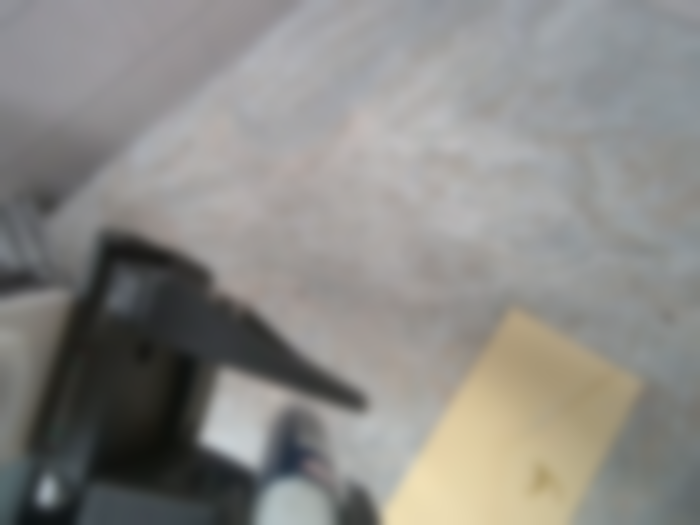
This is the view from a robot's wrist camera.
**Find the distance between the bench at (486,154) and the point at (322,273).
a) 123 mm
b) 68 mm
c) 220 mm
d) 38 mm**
c

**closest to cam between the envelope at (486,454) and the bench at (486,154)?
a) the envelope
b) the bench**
a

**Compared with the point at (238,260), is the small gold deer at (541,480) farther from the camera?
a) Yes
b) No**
b

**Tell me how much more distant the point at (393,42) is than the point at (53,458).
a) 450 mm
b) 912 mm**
a

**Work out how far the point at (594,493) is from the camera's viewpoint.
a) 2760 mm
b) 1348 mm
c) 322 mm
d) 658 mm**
c

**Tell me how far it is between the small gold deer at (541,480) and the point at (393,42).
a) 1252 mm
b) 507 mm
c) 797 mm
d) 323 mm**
b

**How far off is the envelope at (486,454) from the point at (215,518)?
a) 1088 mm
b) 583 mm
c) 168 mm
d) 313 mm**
d

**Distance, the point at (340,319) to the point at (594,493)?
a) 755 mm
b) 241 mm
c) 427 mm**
b

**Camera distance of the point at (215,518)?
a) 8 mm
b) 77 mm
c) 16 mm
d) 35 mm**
b

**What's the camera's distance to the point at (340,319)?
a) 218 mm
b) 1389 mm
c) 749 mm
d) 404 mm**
d

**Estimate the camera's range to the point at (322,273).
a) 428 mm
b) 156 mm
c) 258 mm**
a

